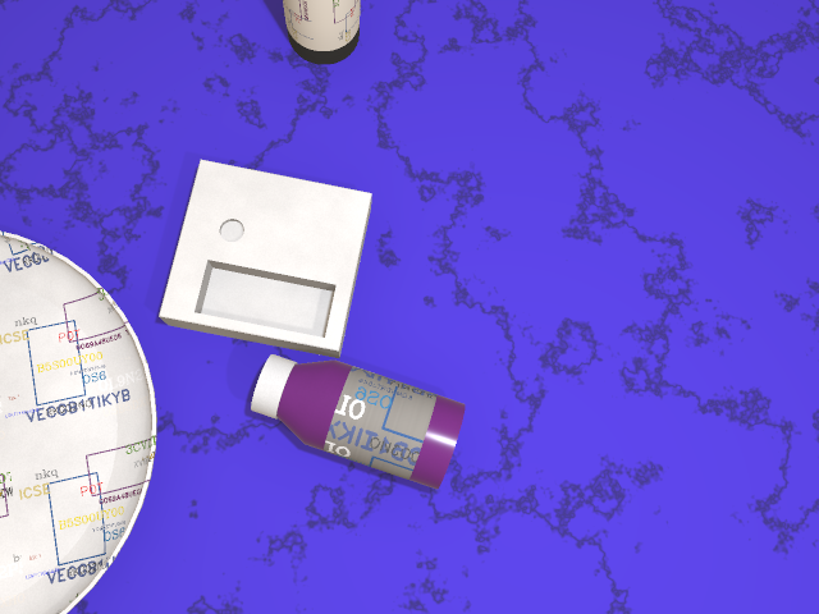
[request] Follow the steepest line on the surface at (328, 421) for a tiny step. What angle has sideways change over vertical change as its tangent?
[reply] 64°.
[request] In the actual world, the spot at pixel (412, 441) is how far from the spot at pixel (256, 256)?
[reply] 127 millimeters.
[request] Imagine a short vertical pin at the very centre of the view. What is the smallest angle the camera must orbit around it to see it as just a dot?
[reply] 14°.
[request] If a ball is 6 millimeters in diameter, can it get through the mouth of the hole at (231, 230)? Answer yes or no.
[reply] Yes.
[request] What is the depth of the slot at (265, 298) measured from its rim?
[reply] 15 millimeters.
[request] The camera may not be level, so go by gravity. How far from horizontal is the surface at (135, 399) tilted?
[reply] 24°.
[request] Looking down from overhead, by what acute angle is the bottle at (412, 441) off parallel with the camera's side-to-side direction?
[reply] 18°.
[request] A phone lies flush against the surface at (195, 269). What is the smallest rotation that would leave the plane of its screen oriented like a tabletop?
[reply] 0°.
